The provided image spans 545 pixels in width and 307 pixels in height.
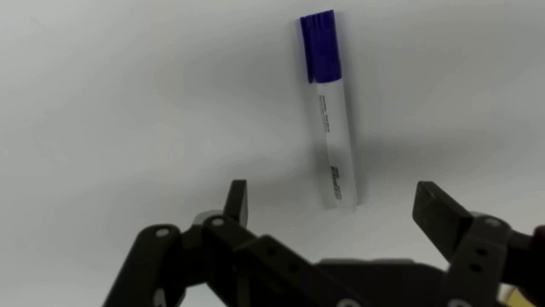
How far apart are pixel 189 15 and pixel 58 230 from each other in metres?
0.189

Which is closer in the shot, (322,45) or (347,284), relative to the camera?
(347,284)

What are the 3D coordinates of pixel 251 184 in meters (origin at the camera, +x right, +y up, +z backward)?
(-0.016, -0.021, -0.223)

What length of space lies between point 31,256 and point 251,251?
0.814 feet

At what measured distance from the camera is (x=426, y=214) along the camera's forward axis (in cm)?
14.8

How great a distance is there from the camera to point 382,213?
23.3cm

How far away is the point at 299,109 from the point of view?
20.1cm

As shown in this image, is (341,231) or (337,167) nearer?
(337,167)

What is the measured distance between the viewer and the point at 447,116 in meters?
0.203

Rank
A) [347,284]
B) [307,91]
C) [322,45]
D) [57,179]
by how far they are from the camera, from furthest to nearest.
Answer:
[57,179] > [307,91] > [322,45] > [347,284]

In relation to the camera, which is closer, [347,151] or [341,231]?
[347,151]

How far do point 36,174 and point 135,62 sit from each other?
11.2 centimetres

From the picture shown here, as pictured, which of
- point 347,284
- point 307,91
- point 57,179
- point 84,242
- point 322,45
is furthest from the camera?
point 84,242

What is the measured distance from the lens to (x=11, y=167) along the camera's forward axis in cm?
21.6

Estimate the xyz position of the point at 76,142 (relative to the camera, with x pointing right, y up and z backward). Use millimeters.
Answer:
(-132, 8, -209)

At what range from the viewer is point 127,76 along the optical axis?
0.192 metres

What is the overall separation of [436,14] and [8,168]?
0.960ft

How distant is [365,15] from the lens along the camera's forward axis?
17.9cm

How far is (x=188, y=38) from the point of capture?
7.23 inches

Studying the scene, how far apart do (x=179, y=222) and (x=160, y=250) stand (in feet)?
0.468

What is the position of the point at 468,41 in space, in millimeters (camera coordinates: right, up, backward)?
(114, 67, -184)

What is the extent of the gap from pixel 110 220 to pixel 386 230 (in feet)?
0.684

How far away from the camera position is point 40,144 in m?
0.210
